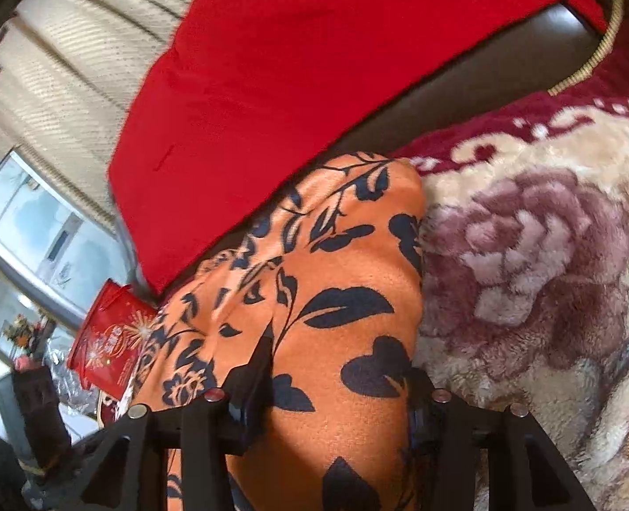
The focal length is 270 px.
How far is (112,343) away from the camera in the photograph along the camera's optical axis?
0.583 m

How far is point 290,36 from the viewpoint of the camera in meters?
0.315

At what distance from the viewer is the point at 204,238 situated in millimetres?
566

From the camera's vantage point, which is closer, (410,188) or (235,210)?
(410,188)

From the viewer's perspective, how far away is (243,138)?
0.427 meters

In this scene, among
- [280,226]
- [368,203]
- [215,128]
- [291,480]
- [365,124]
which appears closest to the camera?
[291,480]

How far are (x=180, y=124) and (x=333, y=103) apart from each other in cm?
37.0

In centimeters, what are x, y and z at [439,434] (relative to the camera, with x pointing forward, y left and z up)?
(6.0, -3.5, -5.1)

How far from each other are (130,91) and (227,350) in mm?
1064

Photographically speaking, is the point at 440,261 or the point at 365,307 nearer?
the point at 365,307

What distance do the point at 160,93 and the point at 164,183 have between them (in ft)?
0.775

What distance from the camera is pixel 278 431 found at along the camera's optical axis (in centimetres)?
7.2

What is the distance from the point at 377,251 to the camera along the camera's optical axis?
115 mm

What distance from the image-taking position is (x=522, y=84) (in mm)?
197

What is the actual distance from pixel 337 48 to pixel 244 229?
1.145 ft

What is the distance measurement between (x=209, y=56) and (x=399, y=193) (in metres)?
0.505

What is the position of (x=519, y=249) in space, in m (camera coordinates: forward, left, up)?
(0.124, -0.117, 0.005)

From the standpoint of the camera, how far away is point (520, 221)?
0.133 m

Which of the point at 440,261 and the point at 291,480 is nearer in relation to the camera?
the point at 291,480

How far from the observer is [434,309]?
0.453 feet

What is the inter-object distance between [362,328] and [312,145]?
1.097 feet

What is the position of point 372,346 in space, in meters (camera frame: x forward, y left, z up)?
(0.085, -0.019, -0.030)

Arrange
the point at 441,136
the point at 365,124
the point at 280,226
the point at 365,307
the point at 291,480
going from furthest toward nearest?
the point at 365,124 → the point at 441,136 → the point at 280,226 → the point at 365,307 → the point at 291,480
